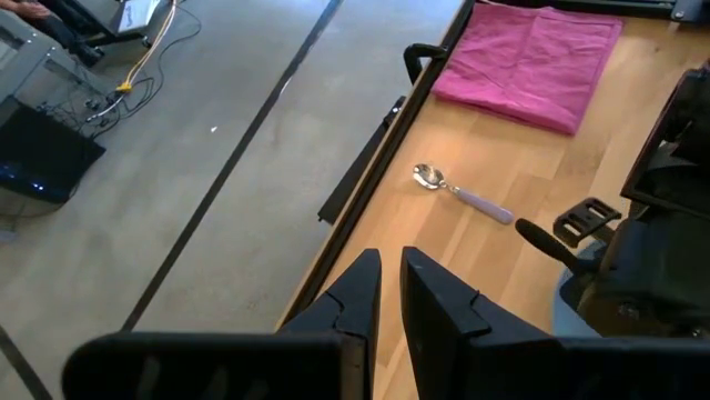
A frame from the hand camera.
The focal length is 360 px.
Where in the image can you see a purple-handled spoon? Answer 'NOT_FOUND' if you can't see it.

(460, 195)

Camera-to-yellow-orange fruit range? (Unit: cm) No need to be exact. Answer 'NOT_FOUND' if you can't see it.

NOT_FOUND

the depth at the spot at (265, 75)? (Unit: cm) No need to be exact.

About 206 centimetres.

